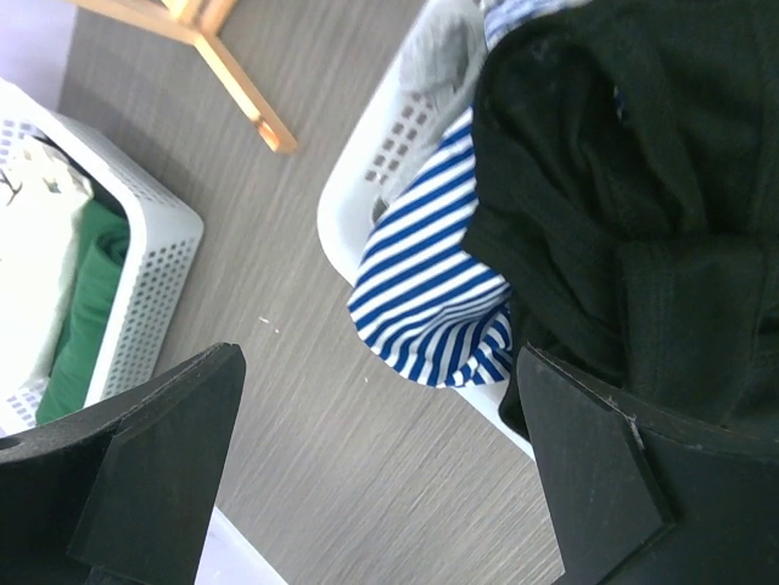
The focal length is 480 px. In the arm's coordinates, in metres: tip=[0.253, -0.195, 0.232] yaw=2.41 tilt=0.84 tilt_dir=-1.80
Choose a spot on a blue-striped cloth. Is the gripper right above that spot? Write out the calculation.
Blue-striped cloth: at (429, 307)
Where the gripper would land: (477, 302)
Error right in the picture ≈ -0.021 m
Error up in the picture ≈ -0.002 m
Picture right, in the arm's axes = (cos(yaw), sin(yaw)) = (cos(2.41), sin(2.41)) = (-0.744, 0.668)
Picture up, in the arm's axes = (-sin(yaw), cos(yaw)) = (-0.668, -0.744)
Move = error right * picture right + error up * picture up = -0.021 * (-0.744, 0.668) + (-0.002) * (-0.668, -0.744) = (0.017, -0.013) m
New position = tip + move = (0.253, -0.195) + (0.017, -0.013) = (0.270, -0.208) m
Length of the move = sqrt(0.017^2 + (-0.013)^2) = 0.021 m
Lined up (within 0.02 m)? 0.021 >= 0.02, so no
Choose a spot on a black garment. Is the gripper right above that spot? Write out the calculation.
Black garment: at (631, 232)
Where the gripper would land: (477, 302)
Error right in the picture ≈ 0.067 m
Error up in the picture ≈ 0.037 m
Picture right, in the arm's axes = (cos(yaw), sin(yaw)) = (cos(2.41), sin(2.41)) = (-0.744, 0.668)
Picture up, in the arm's axes = (-sin(yaw), cos(yaw)) = (-0.668, -0.744)
Move = error right * picture right + error up * picture up = 0.067 * (-0.744, 0.668) + 0.037 * (-0.668, -0.744) = (-0.075, 0.017) m
New position = tip + move = (0.253, -0.195) + (-0.075, 0.017) = (0.178, -0.178) m
Length of the move = sqrt((-0.075)^2 + 0.017^2) = 0.077 m
Lined up (within 0.02 m)? 0.077 >= 0.02, so no
